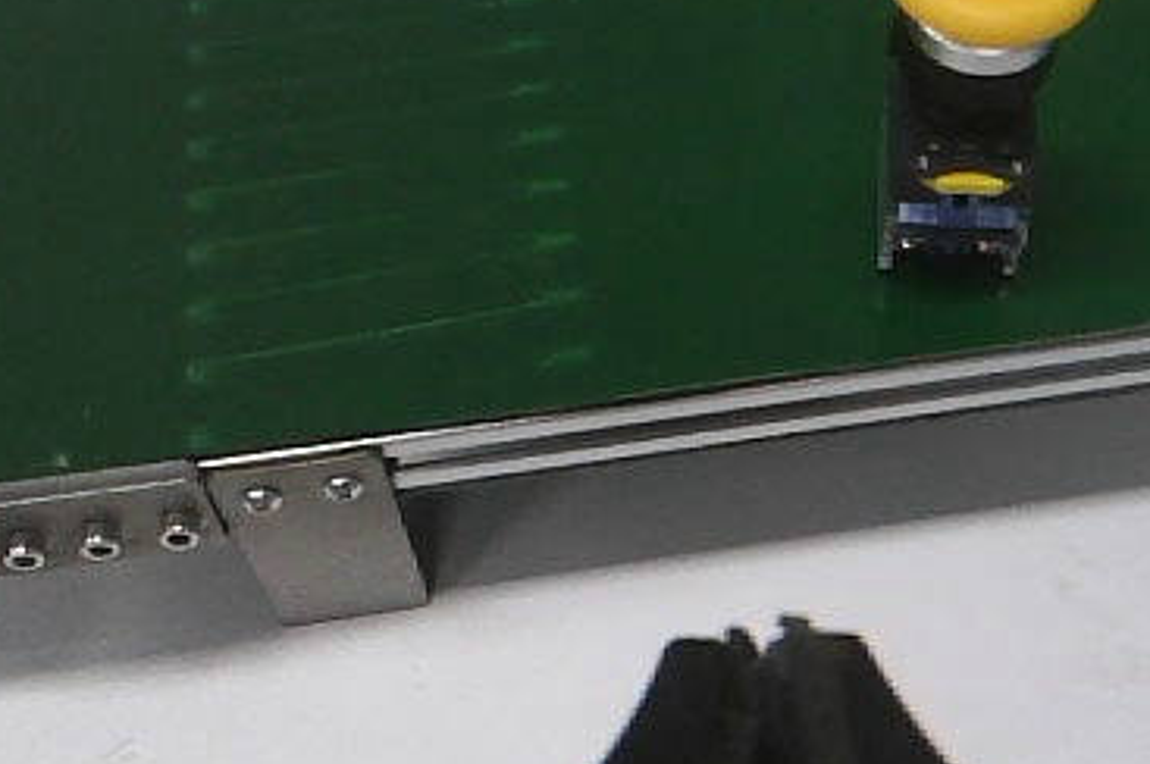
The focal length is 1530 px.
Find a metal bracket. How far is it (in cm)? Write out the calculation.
Position in the image: (314, 524)
Edge pixels: (237, 547), (401, 521)
Size in the image = √((401 - 237)² + (547 - 521)²) = 166 px
Real size ≈ 3.4 cm
Depth = focal length × real size / size in the image = 1530 × 3.4 / 166 = 31.3 cm
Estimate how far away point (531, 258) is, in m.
0.326
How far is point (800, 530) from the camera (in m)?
0.373
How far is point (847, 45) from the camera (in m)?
0.363
